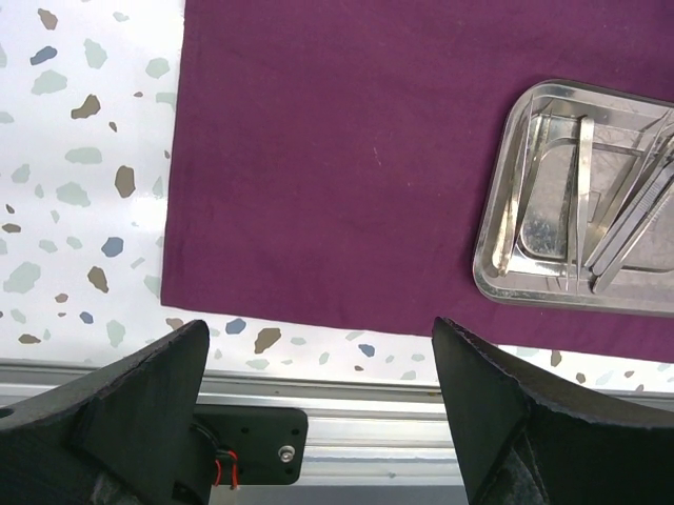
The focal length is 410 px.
point x=50, y=399 depth (cm): 8
point x=102, y=287 range from camera (cm): 28
depth of the shiny silver tray located at x=488, y=263 (cm): 31
range to point x=32, y=87 (cm): 24
point x=331, y=354/the table located at x=74, y=158 closer to camera: table located at x=74, y=158
distance from camera to point x=270, y=34 (cm): 25
depth of point x=3, y=177 (cm): 25
